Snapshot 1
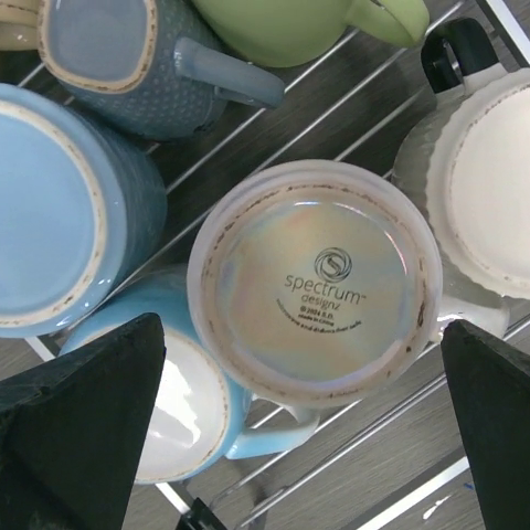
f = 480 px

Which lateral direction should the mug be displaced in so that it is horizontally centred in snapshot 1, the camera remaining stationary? right
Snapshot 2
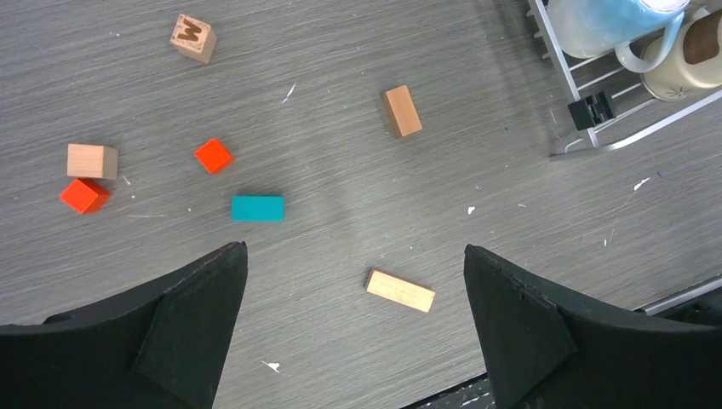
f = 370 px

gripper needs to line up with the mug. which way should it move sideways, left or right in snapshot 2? right
